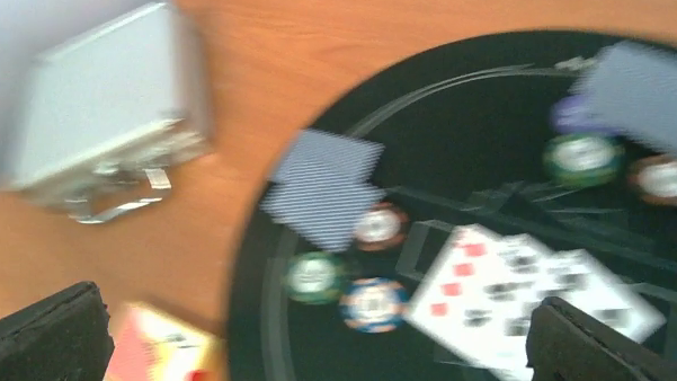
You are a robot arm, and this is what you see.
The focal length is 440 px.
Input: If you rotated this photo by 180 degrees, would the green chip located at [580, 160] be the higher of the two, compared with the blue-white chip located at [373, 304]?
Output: No
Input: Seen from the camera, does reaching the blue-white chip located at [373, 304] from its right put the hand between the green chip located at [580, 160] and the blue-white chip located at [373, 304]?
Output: Yes
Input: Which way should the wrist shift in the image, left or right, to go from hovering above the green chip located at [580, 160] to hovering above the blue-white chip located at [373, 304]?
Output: Left
